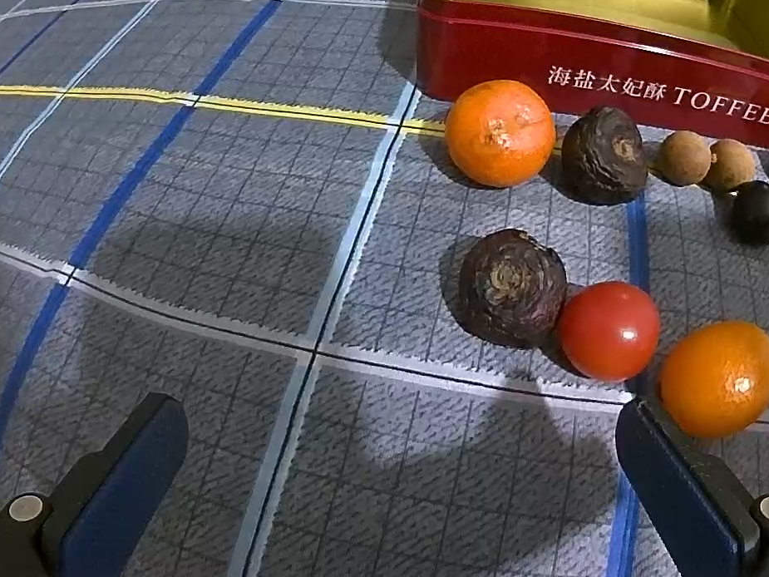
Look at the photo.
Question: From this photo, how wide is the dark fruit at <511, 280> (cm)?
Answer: 3.2 centimeters

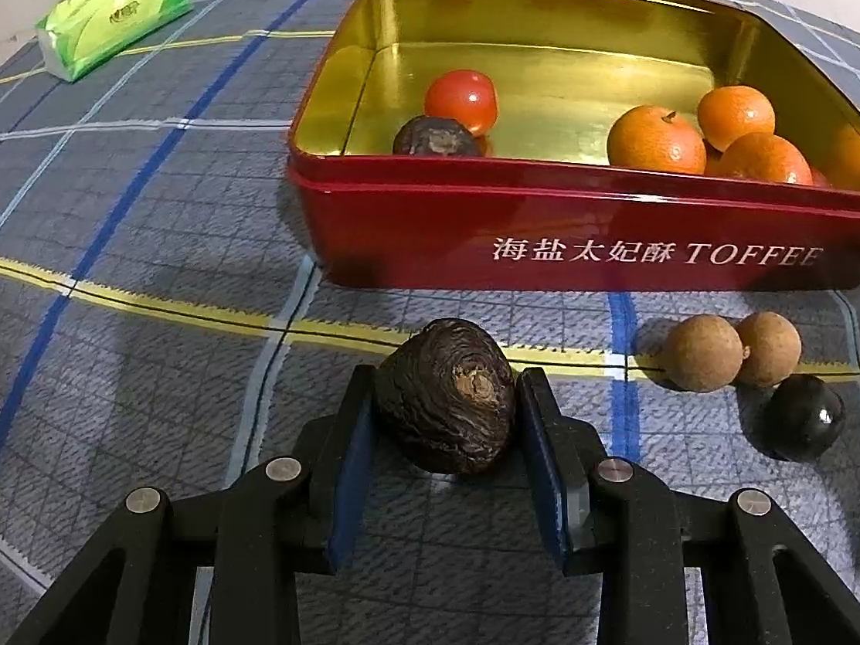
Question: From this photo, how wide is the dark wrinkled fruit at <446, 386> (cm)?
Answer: 3.2 centimeters

